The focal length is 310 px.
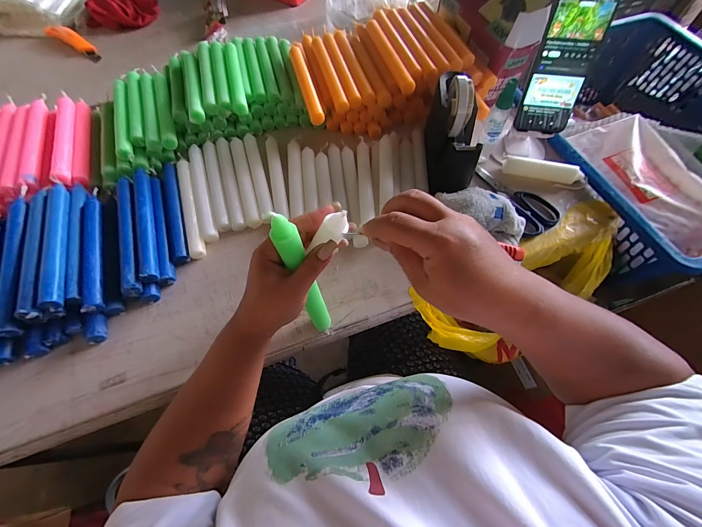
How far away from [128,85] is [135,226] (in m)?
0.32

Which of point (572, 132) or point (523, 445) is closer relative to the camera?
point (523, 445)

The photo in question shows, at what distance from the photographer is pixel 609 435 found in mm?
219

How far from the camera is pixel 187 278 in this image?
440mm

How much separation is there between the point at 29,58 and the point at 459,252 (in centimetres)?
106.1

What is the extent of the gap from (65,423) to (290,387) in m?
0.29

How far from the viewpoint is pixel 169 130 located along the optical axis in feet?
1.66

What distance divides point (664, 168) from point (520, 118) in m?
0.32

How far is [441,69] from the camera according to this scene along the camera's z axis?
1.689 ft

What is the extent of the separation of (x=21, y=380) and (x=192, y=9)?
0.92 m

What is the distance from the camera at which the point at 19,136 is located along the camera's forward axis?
1.661ft

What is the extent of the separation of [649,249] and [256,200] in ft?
1.95

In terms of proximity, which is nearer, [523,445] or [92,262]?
[523,445]

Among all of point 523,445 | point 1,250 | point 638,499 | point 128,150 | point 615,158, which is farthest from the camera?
point 615,158

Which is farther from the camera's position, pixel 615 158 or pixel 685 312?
pixel 685 312

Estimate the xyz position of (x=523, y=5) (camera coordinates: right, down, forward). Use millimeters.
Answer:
(284, -427, 509)

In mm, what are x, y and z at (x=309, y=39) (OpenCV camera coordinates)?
(-82, -439, 603)

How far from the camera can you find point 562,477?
0.613 ft

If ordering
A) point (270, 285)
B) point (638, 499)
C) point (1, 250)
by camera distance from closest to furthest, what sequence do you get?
point (638, 499), point (270, 285), point (1, 250)

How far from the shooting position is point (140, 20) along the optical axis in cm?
77.0

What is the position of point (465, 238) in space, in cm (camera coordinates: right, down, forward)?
(7.7, -1.7, 20.7)

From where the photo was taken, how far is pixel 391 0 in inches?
26.96

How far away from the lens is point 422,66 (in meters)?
0.51
